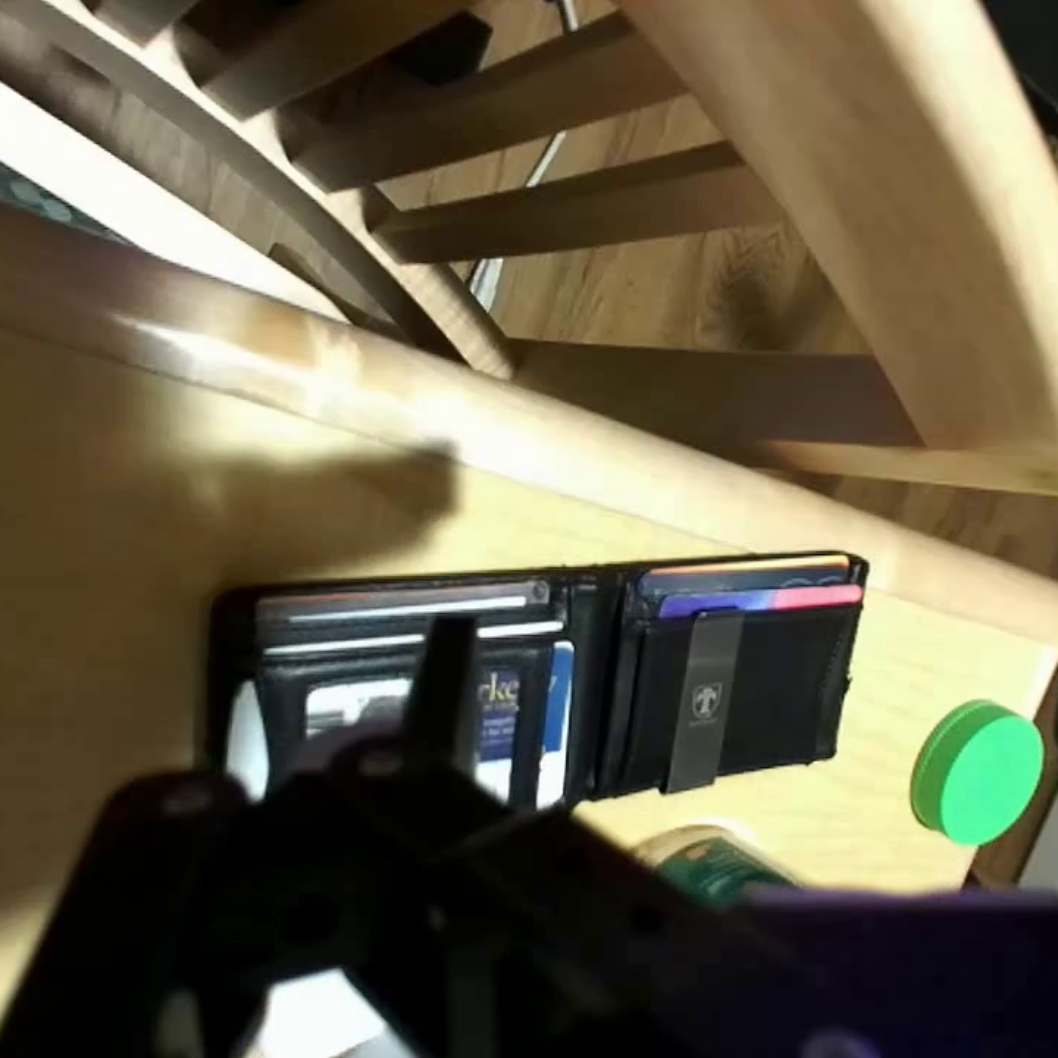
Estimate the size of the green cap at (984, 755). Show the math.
Physical size ≈ 6.2 cm
Edges: (948, 838), (1006, 706)
Apparent size = √((1006 - 948)² + (838 - 706)²) = 144 px
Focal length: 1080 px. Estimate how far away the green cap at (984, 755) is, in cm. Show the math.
Distance = focal length · physical size / apparent size = 1080 · 6.2 / 144 = 46.5 cm
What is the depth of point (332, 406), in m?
0.28
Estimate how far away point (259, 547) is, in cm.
28.7
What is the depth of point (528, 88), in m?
0.32
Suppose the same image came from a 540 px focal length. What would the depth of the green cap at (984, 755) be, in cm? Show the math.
Distance = focal length · physical size / apparent size = 540 · 6.2 / 144 = 23.2 cm
